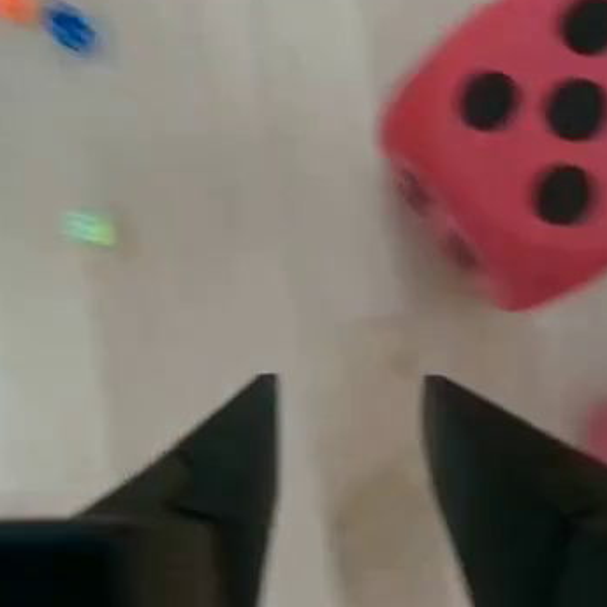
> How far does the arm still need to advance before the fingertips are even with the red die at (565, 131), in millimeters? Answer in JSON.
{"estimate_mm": 62}
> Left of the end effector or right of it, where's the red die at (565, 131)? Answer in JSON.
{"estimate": "right"}
